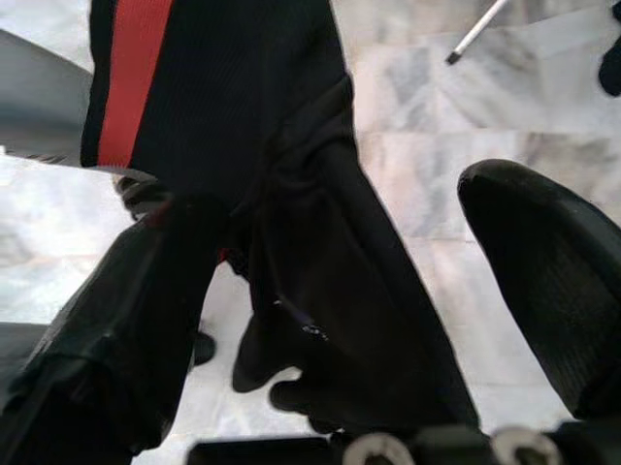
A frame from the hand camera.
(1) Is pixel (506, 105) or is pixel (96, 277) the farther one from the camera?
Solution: pixel (506, 105)
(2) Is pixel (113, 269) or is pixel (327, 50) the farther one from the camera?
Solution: pixel (327, 50)
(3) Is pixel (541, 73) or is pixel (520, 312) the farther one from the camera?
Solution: pixel (541, 73)
